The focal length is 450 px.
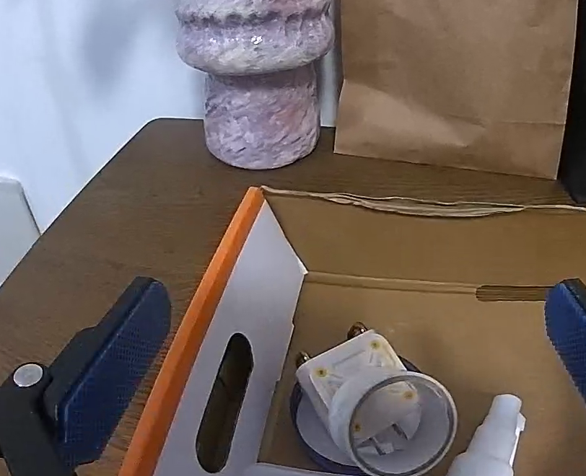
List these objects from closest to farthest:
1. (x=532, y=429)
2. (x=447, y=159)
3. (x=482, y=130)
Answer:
(x=532, y=429)
(x=482, y=130)
(x=447, y=159)

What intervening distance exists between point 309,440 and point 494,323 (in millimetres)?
129

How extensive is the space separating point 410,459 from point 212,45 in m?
0.287

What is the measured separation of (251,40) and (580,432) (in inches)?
12.63

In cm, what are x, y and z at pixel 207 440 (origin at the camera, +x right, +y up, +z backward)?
(-3.6, -8.2, -16.4)

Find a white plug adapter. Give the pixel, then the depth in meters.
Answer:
(349, 367), 0.183 meters

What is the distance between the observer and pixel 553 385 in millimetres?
203

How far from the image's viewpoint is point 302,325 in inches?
9.98

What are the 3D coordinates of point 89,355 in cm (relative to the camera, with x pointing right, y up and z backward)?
(-4.1, -2.5, -8.0)

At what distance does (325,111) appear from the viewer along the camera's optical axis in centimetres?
41.5

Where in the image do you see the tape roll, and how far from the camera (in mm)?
[400, 424], 177 mm

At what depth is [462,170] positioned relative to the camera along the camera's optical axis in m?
0.362

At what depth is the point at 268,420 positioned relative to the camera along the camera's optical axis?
0.208 metres

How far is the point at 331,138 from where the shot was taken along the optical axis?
1.366 feet

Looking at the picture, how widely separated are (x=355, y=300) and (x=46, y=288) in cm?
21.3

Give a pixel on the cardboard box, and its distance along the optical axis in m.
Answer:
[504, 270], 0.246 m

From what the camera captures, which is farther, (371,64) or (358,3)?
(371,64)

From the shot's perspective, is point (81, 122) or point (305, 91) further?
point (81, 122)

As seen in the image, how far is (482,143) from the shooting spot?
34.3cm

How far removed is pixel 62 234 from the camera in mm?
327
